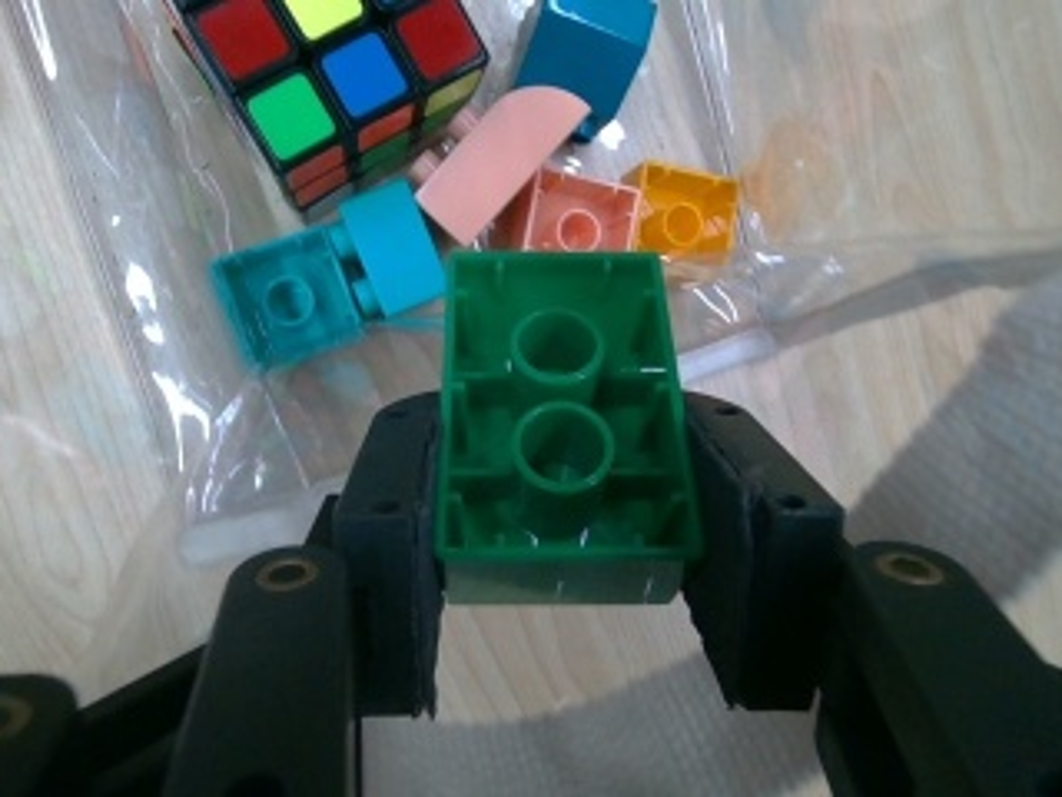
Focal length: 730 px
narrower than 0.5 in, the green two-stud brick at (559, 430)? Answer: Nope
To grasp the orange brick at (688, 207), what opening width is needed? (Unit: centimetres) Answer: ~3 cm
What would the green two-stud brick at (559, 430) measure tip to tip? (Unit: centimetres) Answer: ~5 cm
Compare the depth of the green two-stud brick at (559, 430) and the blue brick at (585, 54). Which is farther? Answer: The blue brick
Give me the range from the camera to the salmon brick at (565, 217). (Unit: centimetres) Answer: ~21 cm
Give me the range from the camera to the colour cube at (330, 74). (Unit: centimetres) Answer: ~15 cm
